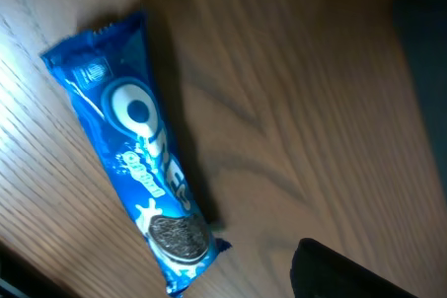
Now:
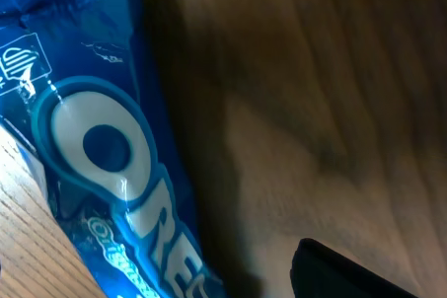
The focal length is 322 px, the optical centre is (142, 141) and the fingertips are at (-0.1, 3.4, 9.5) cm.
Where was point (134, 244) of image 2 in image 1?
[150, 162]
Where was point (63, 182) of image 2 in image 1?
[114, 132]
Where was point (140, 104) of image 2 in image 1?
[150, 89]
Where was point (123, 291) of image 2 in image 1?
[140, 199]
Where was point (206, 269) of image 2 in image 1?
[185, 182]
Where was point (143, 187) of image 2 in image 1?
[155, 130]
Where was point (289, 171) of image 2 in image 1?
[225, 129]
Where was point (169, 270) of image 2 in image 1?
[168, 178]
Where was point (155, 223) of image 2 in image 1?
[160, 151]
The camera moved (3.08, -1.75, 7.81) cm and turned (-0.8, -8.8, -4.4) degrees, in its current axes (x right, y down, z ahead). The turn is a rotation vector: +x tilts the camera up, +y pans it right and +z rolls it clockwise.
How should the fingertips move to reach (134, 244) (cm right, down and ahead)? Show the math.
Match in image 1: (150, 162)
Lens distortion: small
Without the rotation = (150, 162) rotated by (0.8, 8.8, 4.4) degrees = (198, 160)
Parallax in y = 160 - 244 = -84 px
Pixels from centre = 160 - 141 = 19 px
Depth = (focal length × move down - pixels from centre × move ahead) / parallax = (322 × (-1.75) - 19 × 7.81) / (-84) = (-563.5 - 148.39) / (-84) = -711.89 / (-84) = 8.5 cm
Right of the camera = (x - centre x) × depth / focal length = (134 - 142) × 8.5 / 322 = -0.2 cm
Down from the camera = (y - centre y) × depth / focal length = (244 - 141) × 8.5 / 322 = 2.7 cm
From the fingertips = (right, down, depth) - fingertips = (-0.2, 2.7, 8.5) - (-0.1, 3.4, 9.5) = (-0.1, -0.7, -1.0) cm
If I closed now, would that point be between the fingertips? maybe
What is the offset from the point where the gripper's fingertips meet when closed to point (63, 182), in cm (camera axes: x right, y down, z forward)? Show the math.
Match in image 1: (114, 132)
Lens distortion: small
Without the rotation = (114, 132) rotated by (0.8, 8.8, 4.4) degrees = (164, 127)
Parallax in x = 164 - 63 = 101 px
Pixels from centre = 164 - 142 = 22 px
Depth = (focal length × move right - pixels from centre × move ahead) / parallax = (322 × 3.08 - 22 × 7.81) / 101 = (991.76 - 171.82) / 101 = 819.94 / 101 = 8.1 cm
Right of the camera = (x - centre x) × depth / focal length = (63 - 142) × 8.1 / 322 = -2.0 cm
Down from the camera = (y - centre y) × depth / focal length = (182 - 141) × 8.1 / 322 = 1.0 cm
From the fingertips = (right, down, depth) - fingertips = (-2.0, 1.0, 8.1) - (-0.1, 3.4, 9.5) = (-1.9, -2.4, -1.4) cm
If I closed now, would that point be between the fingertips? no
